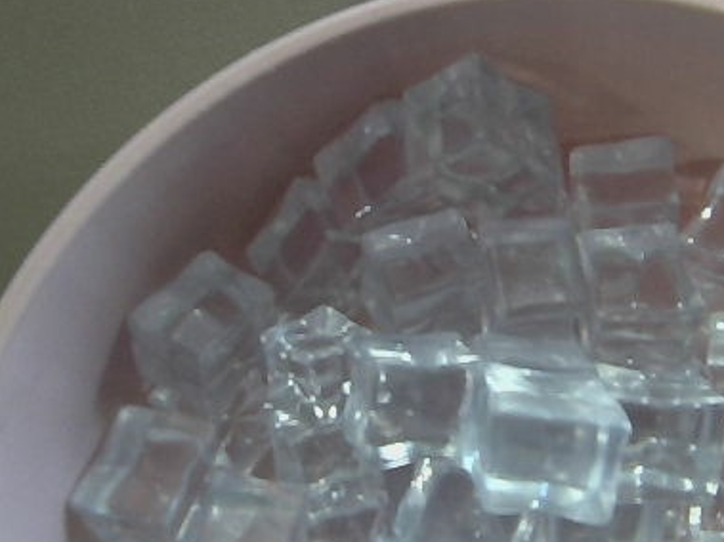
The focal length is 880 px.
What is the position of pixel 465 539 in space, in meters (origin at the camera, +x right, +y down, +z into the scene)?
(0.021, 0.054, 0.179)

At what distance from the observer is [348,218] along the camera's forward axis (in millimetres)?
186

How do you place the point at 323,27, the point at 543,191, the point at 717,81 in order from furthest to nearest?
the point at 543,191
the point at 717,81
the point at 323,27

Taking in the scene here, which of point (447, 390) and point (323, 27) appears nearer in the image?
point (323, 27)

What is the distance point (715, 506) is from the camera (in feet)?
0.60

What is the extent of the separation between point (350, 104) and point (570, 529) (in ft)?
0.31

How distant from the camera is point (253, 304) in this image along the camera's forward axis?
190 millimetres

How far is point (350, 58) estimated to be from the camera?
0.14 meters

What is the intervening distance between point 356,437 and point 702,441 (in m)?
0.07

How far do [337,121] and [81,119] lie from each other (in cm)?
8.9

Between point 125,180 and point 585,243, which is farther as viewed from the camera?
point 585,243

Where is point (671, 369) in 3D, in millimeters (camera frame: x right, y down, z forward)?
(64, 20, 181)

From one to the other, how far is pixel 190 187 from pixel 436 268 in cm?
5.5

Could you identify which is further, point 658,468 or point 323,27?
point 658,468

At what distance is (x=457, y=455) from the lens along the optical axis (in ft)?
0.58

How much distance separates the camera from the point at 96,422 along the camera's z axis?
0.602ft

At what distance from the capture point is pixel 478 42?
0.505ft

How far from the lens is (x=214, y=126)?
14.1 cm

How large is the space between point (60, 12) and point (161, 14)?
2.5 centimetres

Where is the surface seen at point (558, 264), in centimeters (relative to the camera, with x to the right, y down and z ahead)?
(4.1, -0.1, 18.3)

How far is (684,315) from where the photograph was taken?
0.597ft

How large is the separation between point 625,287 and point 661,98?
4.0cm

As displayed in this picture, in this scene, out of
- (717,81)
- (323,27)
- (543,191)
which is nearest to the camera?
(323,27)
